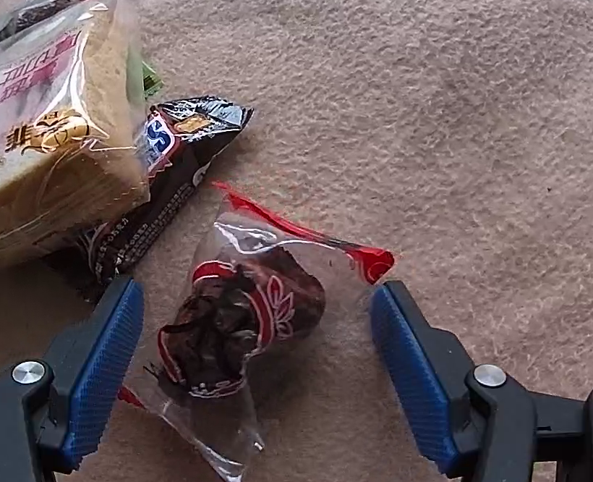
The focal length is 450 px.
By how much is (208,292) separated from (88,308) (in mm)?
66

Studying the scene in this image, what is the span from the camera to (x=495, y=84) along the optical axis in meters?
0.141

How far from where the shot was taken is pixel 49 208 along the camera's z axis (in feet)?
0.365

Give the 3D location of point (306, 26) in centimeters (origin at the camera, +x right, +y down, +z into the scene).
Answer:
(0.6, -8.6, 16.5)

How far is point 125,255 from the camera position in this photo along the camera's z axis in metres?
0.138

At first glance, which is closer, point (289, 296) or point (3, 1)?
point (289, 296)

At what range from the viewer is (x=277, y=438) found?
11.7 centimetres

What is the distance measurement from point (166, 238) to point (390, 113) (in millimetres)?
87

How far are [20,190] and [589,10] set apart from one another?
22.5 cm

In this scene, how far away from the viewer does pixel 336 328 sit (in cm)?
12.5

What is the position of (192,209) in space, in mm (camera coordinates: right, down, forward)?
(-35, -10, 147)

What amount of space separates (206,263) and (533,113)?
12.0cm

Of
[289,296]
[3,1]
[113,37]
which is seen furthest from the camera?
[3,1]

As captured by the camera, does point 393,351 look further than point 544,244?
No

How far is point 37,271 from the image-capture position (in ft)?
0.487

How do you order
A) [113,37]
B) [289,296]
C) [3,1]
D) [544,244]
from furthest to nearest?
[3,1] → [113,37] → [544,244] → [289,296]

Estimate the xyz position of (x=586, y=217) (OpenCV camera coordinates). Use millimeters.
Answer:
(94, -4, 122)

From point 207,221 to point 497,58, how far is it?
12.0cm

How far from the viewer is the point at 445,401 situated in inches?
2.90

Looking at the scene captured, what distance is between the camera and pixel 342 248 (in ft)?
0.382

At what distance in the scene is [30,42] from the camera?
0.146 metres

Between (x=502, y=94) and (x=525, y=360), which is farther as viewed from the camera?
(x=502, y=94)

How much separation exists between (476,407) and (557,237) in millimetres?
73
